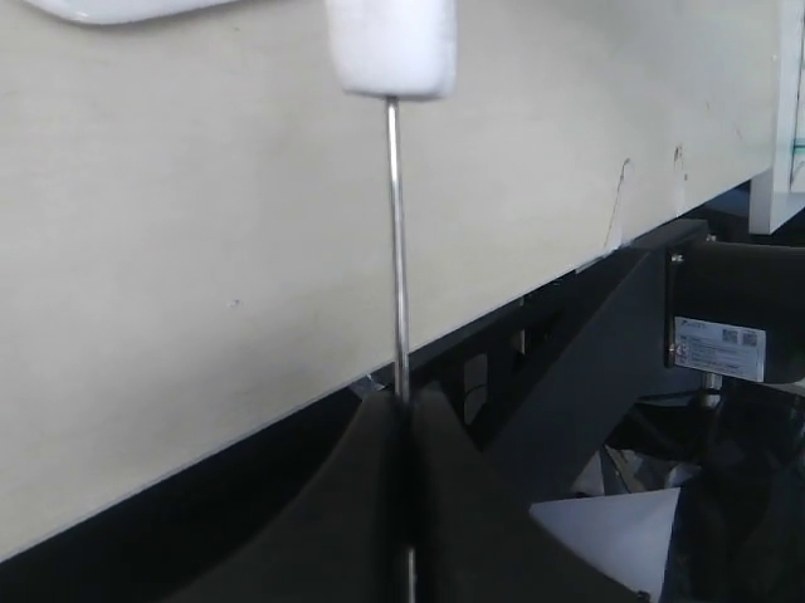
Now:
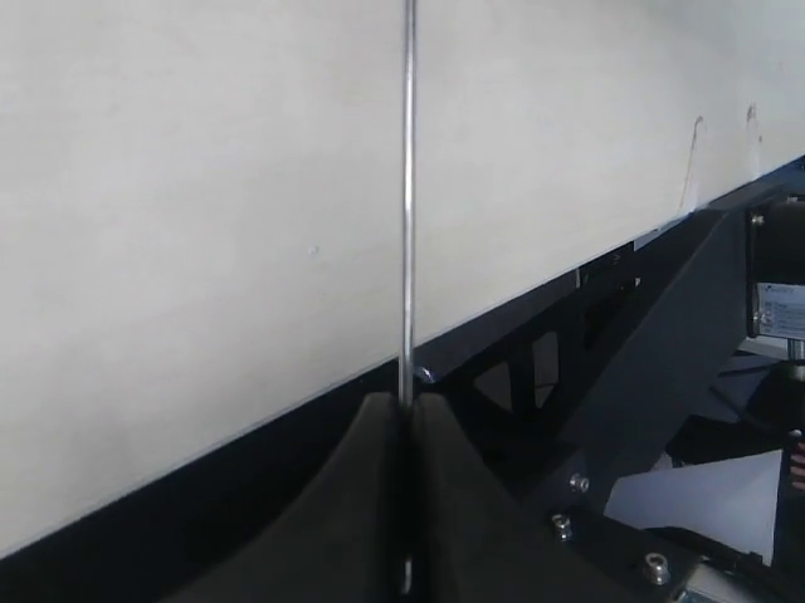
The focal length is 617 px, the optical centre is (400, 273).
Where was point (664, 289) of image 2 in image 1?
[588, 321]
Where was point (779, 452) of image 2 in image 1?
[677, 490]
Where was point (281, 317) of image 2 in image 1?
[198, 371]
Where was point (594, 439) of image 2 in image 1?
[517, 459]
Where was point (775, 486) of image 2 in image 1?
[669, 524]
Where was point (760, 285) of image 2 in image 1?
[677, 319]
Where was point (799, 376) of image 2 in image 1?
[709, 404]
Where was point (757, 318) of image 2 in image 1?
[673, 350]
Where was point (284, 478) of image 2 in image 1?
[198, 523]
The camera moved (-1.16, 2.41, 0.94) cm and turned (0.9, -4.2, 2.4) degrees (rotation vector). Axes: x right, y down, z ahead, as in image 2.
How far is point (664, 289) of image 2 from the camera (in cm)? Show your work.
Same point in image 1: (588, 321)
Lens distortion: small
With the camera's turn undone = (588, 321) rotated by (-0.9, 4.2, -2.4) degrees = (641, 323)
Shift in y = 323 − 289 = 34 px
Pixels from centre = 323 − 273 = 50 px
Depth = (focal length × move down − pixels from centre × move ahead) ÷ shift = (617 × 2.41 − 50 × 0.94) ÷ 34 = (1486.97 − 47) ÷ 34 = 1439.97 ÷ 34 = 42.4 cm
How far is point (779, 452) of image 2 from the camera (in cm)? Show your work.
Same point in image 1: (677, 490)
Lens distortion: small
With the camera's turn undone = (677, 490) rotated by (-0.9, 4.2, -2.4) degrees = (745, 496)
Shift in y = 496 − 452 = 44 px
Pixels from centre = 496 − 273 = 223 px
Depth = (focal length × move down − pixels from centre × move ahead) ÷ shift = (617 × 2.41 − 223 × 0.94) ÷ 44 = (1486.97 − 209.62) ÷ 44 = 1277.35 ÷ 44 = 29.0 cm
